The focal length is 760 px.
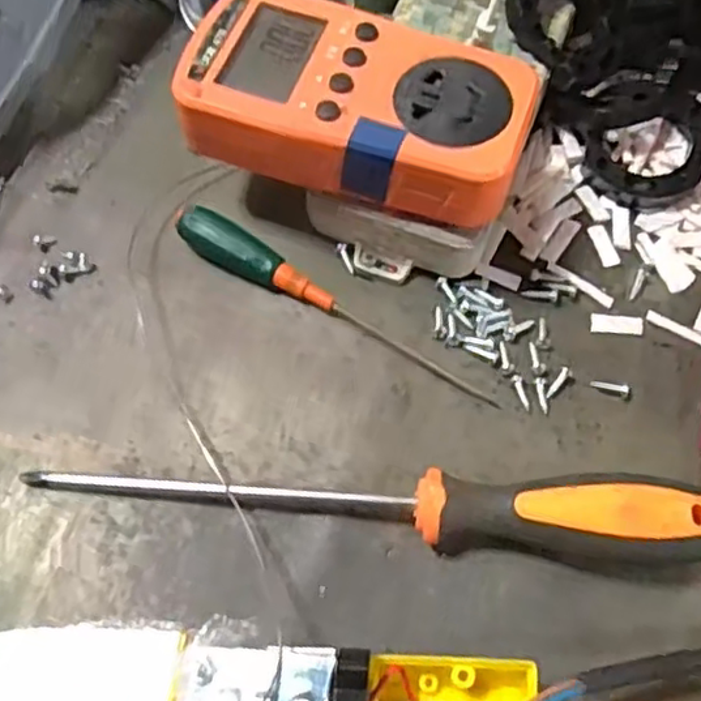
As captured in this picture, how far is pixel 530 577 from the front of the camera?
0.267 m

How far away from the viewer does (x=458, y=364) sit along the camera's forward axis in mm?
299

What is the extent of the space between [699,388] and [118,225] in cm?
24.8

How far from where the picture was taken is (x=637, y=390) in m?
0.297

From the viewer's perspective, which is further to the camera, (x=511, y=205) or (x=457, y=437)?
(x=511, y=205)

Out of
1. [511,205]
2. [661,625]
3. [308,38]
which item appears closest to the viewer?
[661,625]

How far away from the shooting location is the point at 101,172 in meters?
0.340

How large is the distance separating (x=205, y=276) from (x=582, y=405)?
0.161 meters

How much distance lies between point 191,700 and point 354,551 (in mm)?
74

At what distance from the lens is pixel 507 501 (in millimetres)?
256

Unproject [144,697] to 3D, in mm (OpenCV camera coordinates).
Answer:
(-62, 104, 227)

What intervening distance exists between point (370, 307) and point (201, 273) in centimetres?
7.2

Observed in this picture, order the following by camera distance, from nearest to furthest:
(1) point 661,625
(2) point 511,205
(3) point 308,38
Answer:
1. (1) point 661,625
2. (3) point 308,38
3. (2) point 511,205

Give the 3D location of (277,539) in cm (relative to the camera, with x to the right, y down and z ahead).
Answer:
(-2.6, 6.7, 27.0)

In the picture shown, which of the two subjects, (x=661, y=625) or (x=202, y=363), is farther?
(x=202, y=363)

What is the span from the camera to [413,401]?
11.56 inches

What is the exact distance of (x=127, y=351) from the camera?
30.3cm

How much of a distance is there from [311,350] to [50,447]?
10.5cm

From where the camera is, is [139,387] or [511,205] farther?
[511,205]

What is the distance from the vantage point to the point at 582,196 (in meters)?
0.334

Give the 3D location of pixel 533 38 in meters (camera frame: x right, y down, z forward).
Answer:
(0.078, -0.133, 0.324)

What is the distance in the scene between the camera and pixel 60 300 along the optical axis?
31.3 cm

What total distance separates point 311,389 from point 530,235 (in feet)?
0.379
